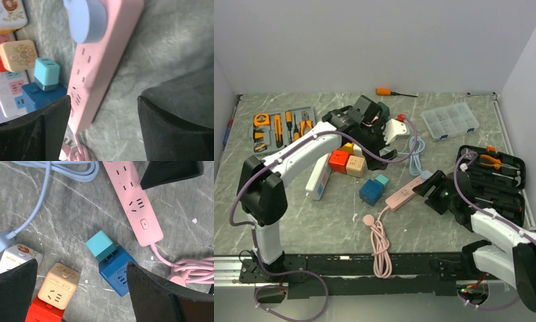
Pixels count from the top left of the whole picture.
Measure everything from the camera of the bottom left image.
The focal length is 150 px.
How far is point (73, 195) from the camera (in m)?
0.288
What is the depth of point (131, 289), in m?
0.130
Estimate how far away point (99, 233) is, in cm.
26.6
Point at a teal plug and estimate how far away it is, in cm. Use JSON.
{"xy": [100, 244], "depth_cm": 26.5}
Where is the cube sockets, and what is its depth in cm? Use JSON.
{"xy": [60, 285], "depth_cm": 25.6}
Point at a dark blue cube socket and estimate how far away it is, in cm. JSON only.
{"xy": [116, 272], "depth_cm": 24.5}
